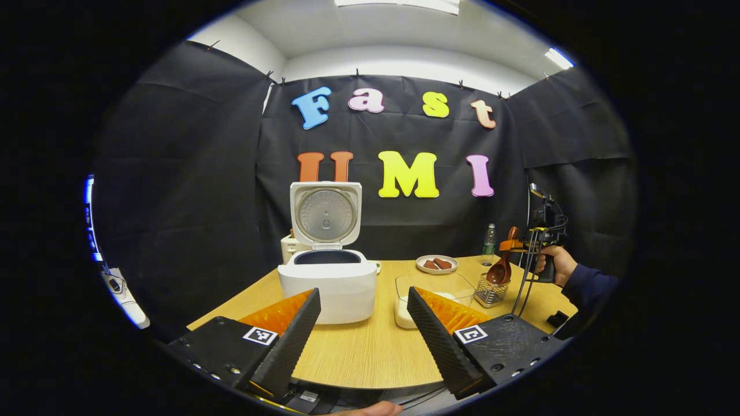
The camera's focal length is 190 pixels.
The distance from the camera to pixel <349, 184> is 0.546 metres.
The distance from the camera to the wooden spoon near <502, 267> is 0.404 metres.
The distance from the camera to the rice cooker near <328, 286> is 0.324 metres.
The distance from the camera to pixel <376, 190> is 0.949 metres.
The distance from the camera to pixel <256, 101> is 0.764 metres.
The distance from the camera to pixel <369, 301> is 0.362 metres.
